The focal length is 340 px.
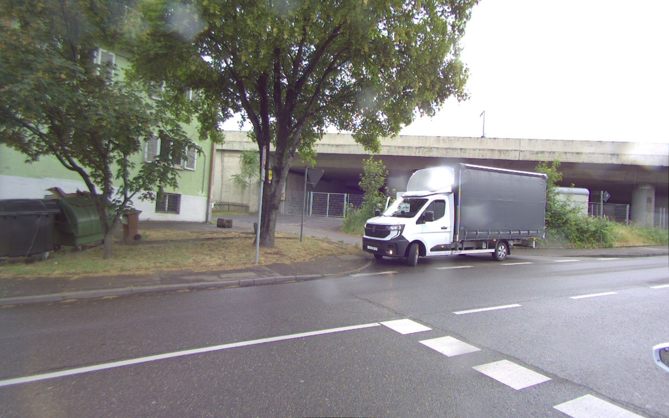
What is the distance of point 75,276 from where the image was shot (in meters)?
7.08

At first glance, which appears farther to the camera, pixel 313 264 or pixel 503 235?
pixel 503 235

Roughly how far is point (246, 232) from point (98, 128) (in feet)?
22.7

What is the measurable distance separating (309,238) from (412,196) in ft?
14.7

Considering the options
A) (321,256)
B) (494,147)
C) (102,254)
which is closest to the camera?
(102,254)

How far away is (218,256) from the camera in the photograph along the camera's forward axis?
971cm

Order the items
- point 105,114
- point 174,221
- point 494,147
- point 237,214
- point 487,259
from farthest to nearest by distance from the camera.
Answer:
1. point 494,147
2. point 237,214
3. point 174,221
4. point 487,259
5. point 105,114

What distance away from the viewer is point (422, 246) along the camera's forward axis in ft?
36.0

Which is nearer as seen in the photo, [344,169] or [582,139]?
[582,139]

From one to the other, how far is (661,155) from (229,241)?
110ft

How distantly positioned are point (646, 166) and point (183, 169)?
117 ft

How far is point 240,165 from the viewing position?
30.2 m

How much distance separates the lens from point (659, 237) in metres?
21.9

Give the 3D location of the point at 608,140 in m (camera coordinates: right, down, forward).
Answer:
(21.93, -5.53, 27.75)

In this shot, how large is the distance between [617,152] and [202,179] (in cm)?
3124

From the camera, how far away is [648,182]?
1196 inches

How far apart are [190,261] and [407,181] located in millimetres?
7684

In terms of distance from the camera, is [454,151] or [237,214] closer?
[237,214]

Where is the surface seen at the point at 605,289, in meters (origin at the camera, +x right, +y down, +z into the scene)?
(5.68, 1.59, 7.24)

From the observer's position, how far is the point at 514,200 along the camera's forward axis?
42.0 ft

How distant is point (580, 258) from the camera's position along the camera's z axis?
42.3ft

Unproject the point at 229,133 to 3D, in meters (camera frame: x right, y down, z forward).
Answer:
(-10.09, -7.07, 32.23)

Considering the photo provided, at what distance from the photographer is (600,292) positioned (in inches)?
275
